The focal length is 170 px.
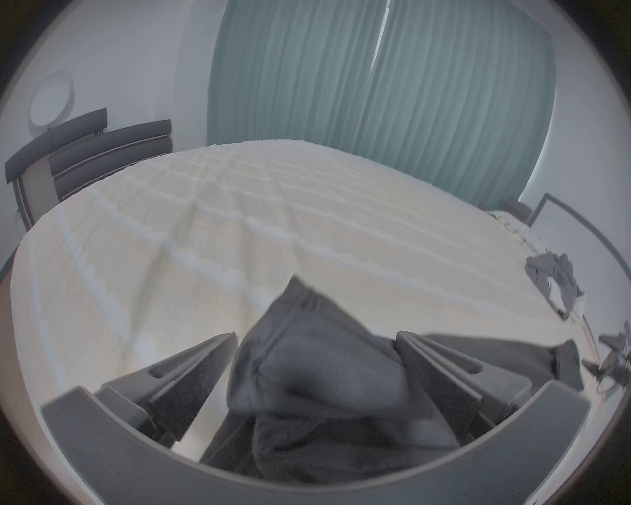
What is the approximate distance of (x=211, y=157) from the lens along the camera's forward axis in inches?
14.32

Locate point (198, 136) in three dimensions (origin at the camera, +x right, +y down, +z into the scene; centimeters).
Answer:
(-127.5, -127.2, 142.0)

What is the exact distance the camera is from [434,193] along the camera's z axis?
0.706 meters

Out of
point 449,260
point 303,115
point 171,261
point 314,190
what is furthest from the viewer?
point 303,115

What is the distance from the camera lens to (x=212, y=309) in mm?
104

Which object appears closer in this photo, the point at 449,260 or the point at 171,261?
the point at 171,261

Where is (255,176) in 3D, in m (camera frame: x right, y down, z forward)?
(-0.114, -0.148, 0.305)

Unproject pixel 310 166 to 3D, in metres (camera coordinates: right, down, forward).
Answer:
(-0.011, -0.243, 0.452)

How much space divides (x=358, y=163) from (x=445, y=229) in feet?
1.752

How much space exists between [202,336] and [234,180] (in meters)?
0.263

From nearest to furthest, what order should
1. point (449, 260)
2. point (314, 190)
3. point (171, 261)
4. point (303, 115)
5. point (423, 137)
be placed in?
point (171, 261), point (449, 260), point (314, 190), point (423, 137), point (303, 115)

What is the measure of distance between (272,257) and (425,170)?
1538 millimetres

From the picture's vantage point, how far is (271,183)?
294 mm

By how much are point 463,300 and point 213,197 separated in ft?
1.162

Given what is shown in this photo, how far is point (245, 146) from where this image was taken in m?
0.544

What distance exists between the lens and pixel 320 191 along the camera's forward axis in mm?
310

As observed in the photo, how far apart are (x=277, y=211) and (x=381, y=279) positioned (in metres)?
0.152

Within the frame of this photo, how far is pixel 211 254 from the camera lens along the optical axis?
14.0 cm

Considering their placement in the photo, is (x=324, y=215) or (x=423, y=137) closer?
(x=324, y=215)

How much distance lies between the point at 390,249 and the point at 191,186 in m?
0.313

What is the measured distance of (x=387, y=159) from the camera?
1.221 meters

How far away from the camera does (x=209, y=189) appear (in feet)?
0.743

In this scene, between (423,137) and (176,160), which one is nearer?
(176,160)
